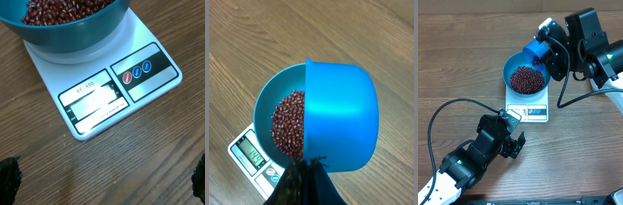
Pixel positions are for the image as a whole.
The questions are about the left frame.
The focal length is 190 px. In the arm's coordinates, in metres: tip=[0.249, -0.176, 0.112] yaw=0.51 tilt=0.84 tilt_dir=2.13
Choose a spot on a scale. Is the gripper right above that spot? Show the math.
Scale: at (115, 90)
Going straight down, the gripper lands at: (115, 173)
Error right in the picture ≈ 0.001 m
Error up in the picture ≈ 0.092 m
Picture right, in the arm's axes = (cos(yaw), sin(yaw)) = (cos(0.51), sin(0.51)) = (0.873, 0.488)
Picture up, in the arm's axes = (-sin(yaw), cos(yaw)) = (-0.488, 0.873)
Move = error right × picture right + error up × picture up = 0.001 × (0.873, 0.488) + 0.092 × (-0.488, 0.873) = (-0.044, 0.081) m
Target = tip + move = (0.249, -0.176) + (-0.044, 0.081) = (0.205, -0.095) m
Length of the move = √((-0.044)² + 0.081²) = 0.092 m
Lined up (within 0.02 m)? 0.092 ≥ 0.02, so no
